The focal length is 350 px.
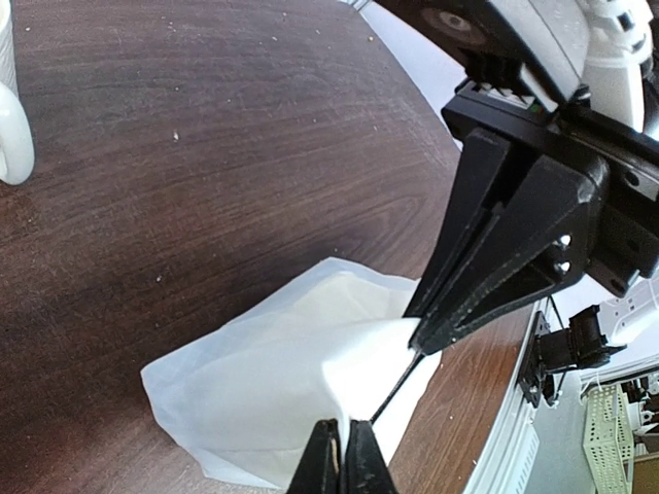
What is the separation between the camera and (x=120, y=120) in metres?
0.204

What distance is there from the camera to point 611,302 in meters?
0.370

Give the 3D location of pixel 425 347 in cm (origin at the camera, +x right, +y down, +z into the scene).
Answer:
(3.1, 3.2, 11.7)

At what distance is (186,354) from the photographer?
145 mm

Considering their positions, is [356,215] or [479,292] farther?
[356,215]

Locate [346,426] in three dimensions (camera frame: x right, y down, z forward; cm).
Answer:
(0.2, 4.5, 8.5)

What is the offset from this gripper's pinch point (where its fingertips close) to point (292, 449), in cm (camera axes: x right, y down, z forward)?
(-1.6, 1.0, 0.8)

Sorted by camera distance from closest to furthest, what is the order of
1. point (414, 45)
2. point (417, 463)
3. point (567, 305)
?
point (417, 463), point (414, 45), point (567, 305)

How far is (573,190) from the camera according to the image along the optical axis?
0.264 ft

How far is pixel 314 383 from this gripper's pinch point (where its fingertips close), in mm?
18

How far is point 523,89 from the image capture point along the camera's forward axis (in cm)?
6.4

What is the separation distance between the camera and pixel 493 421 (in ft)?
1.179

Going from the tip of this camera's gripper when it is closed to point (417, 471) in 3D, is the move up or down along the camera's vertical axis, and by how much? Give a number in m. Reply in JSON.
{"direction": "down", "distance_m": 0.135}

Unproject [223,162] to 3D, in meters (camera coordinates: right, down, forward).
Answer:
(-0.089, -0.074, 0.253)

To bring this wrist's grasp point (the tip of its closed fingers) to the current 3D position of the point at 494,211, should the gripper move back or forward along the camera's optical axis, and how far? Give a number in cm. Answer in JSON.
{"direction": "forward", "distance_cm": 1.8}

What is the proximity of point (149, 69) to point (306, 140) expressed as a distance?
16.4 cm

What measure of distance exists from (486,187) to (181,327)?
177 millimetres

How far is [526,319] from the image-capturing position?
52.4 cm

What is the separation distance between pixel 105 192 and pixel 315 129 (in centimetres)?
22.2

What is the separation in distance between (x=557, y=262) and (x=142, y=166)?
0.802 ft

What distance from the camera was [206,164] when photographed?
242mm

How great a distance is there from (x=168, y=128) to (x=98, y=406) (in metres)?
0.197

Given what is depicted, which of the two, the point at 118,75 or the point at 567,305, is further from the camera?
the point at 567,305

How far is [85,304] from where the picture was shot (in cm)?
15.6

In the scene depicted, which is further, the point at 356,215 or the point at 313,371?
the point at 356,215

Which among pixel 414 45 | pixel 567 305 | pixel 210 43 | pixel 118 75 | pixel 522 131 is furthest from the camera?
pixel 567 305

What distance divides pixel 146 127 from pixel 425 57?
57.4 cm
